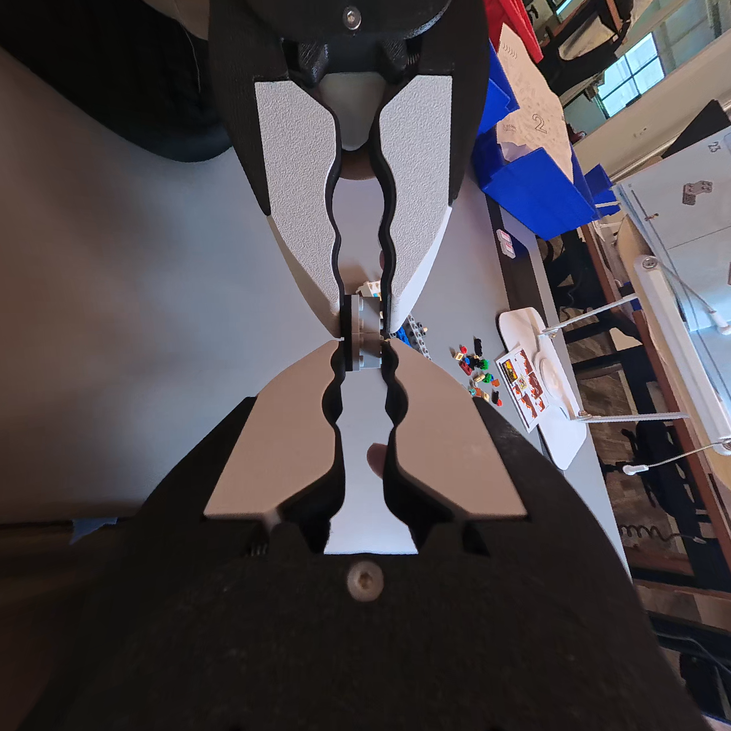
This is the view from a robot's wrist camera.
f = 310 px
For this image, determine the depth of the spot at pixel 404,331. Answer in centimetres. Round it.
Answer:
26 cm.
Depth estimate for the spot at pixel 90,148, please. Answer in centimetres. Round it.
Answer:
17 cm.
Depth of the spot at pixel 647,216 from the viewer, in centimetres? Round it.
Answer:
33 cm.
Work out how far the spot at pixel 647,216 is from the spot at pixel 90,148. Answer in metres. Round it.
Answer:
0.48 m.
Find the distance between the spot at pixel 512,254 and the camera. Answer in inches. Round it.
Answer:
21 in.
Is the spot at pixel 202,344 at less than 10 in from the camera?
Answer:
Yes.
